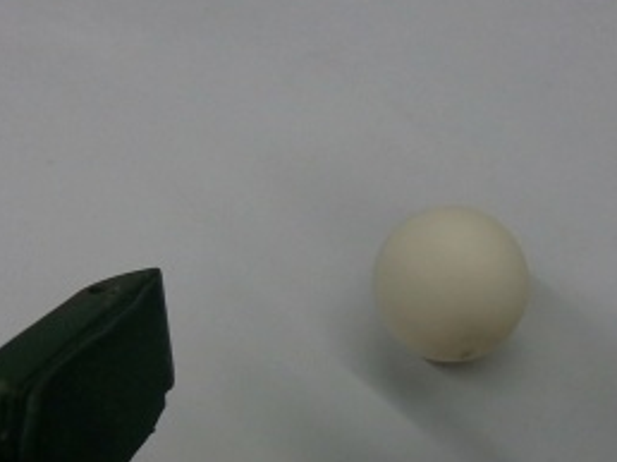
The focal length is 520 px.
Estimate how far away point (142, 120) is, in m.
0.187
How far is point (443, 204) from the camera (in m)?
0.171
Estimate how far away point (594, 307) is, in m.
0.153
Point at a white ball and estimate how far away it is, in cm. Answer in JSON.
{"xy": [450, 266], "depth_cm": 12.0}
